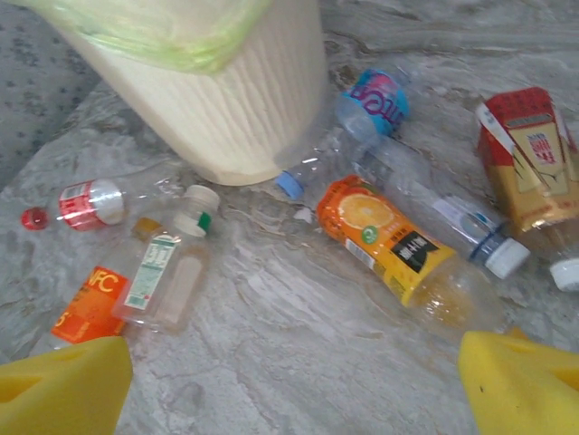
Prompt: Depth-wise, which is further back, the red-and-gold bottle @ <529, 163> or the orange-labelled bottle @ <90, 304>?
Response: orange-labelled bottle

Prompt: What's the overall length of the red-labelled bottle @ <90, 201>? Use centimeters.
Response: 23.6

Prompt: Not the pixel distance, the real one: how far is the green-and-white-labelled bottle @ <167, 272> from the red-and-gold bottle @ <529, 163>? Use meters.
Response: 0.341

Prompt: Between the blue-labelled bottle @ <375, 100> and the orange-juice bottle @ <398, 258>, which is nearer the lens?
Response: orange-juice bottle

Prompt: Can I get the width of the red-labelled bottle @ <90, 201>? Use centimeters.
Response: 6.0

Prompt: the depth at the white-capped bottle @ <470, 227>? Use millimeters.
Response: 299

